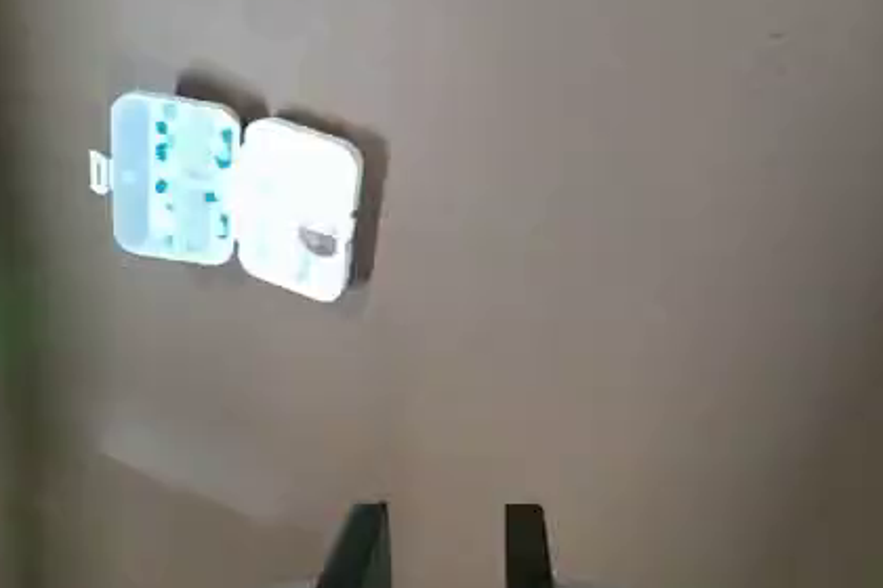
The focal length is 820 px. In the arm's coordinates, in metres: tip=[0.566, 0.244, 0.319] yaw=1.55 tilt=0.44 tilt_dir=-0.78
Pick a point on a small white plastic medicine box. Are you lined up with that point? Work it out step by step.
Small white plastic medicine box: pixel (194, 190)
Where the gripper would land: (664, 116)
Offset right in the image ≈ -0.290 m
Offset up in the image ≈ -0.062 m
Image right, in the arm's axes = (cos(yaw), sin(yaw)) = (cos(1.55), sin(1.55)) = (0.021, 1.000)
Image up, in the arm's axes = (-sin(yaw), cos(yaw)) = (-1.000, 0.021)
Move = offset right * image right + offset up * image up = -0.290 * (0.021, 1.000) + (-0.062) * (-1.000, 0.021) = (0.056, -0.291) m
Target = tip + move = (0.566, 0.244) + (0.056, -0.291) = (0.622, -0.047) m
Distance to move = sqrt(0.056^2 + (-0.291)^2) = 0.296 m
Lined up (within 0.02 m)? 0.296 >= 0.02, so no
